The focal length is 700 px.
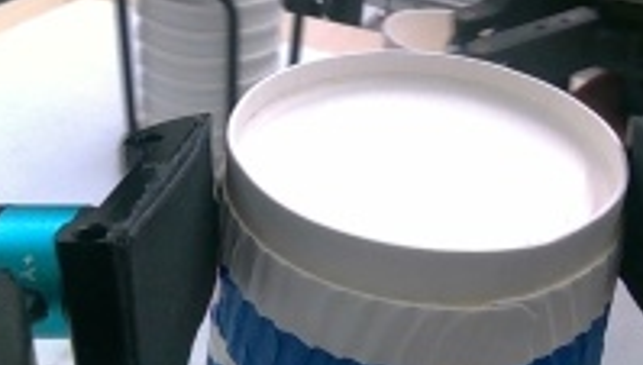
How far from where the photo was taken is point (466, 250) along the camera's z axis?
0.076 m

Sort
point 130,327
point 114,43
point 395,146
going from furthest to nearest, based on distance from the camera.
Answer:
point 114,43
point 395,146
point 130,327

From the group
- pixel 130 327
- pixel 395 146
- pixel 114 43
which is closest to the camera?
pixel 130 327

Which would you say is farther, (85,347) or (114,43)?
(114,43)

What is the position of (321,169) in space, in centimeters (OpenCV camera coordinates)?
(0.0, -0.2, 9.3)

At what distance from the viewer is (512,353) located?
81 mm

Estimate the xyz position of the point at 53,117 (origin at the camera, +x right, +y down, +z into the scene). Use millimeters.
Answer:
(-173, -42, 463)

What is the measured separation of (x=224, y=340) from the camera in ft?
0.319

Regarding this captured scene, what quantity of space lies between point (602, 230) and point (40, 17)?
0.597 m

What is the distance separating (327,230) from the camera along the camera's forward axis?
0.079 m

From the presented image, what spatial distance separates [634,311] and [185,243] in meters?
0.325

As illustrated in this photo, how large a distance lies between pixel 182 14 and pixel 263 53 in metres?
0.048

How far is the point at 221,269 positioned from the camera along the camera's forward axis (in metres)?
0.097

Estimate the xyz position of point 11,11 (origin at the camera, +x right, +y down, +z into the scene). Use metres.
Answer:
(-0.262, -0.146, 0.601)

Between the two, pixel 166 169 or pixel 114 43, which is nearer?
pixel 166 169

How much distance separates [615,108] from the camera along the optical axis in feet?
0.805

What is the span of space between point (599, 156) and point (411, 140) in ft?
0.088

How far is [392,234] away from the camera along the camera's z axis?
82mm

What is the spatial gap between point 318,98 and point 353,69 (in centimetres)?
1.4

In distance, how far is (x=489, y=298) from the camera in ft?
0.257

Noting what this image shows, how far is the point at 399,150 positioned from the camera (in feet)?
0.323
